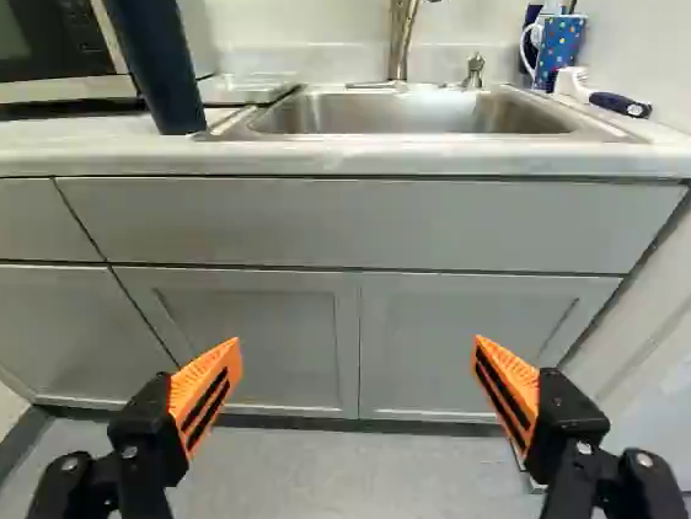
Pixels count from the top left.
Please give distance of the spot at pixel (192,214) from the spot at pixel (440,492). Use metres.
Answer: That's roughly 0.914 m.
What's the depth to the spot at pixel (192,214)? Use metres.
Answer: Close to 0.491 m.
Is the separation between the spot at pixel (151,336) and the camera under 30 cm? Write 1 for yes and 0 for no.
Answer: 0
